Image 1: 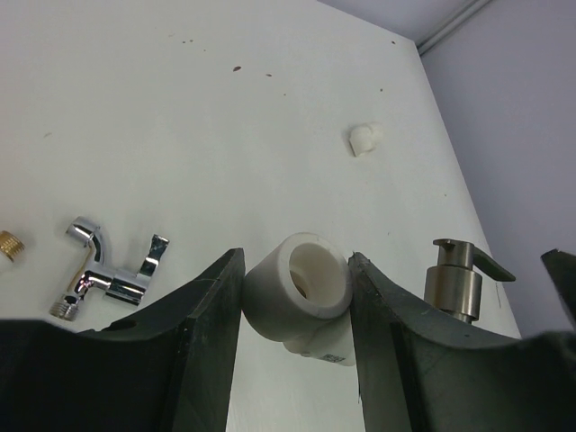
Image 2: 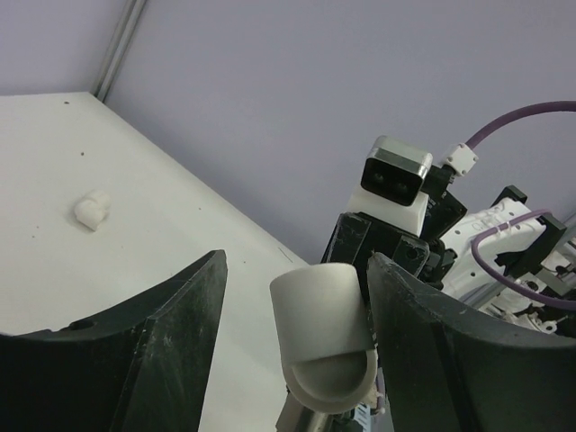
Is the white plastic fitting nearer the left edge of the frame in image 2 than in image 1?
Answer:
Yes.
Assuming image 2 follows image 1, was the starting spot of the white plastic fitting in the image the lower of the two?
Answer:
No.
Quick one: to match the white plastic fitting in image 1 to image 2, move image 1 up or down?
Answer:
Down.
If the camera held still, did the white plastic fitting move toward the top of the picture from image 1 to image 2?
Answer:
No.
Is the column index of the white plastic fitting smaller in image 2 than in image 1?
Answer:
Yes.
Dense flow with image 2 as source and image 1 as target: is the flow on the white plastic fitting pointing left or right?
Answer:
Right.
